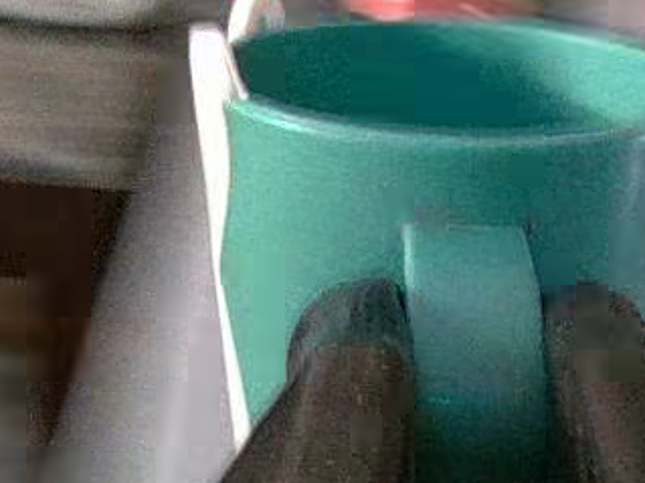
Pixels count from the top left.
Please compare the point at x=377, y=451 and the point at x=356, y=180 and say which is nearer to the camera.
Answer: the point at x=377, y=451
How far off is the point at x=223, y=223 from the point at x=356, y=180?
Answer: 2.8 cm
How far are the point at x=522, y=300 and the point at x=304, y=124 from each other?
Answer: 3.3 cm
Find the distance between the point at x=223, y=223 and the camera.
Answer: 11.7 cm
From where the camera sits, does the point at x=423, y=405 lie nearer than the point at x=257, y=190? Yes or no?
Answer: yes
